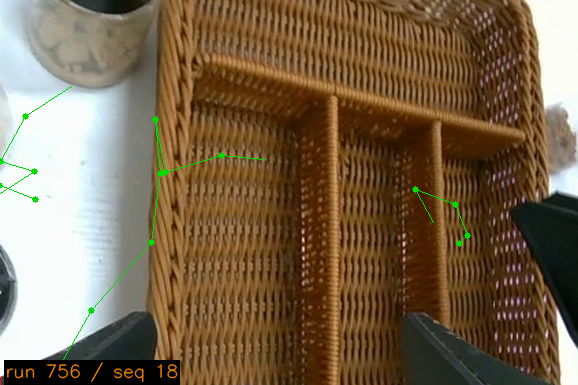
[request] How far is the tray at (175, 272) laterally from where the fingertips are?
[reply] left by 5.6 cm
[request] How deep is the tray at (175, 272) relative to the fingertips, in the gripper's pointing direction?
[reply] around 9.0 cm
